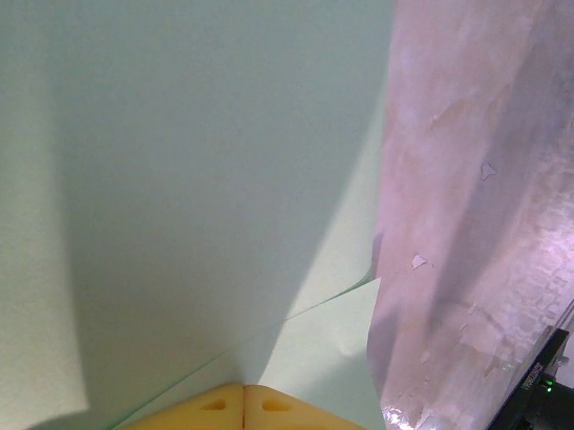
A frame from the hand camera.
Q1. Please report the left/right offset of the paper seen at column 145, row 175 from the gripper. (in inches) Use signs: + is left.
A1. +0.6

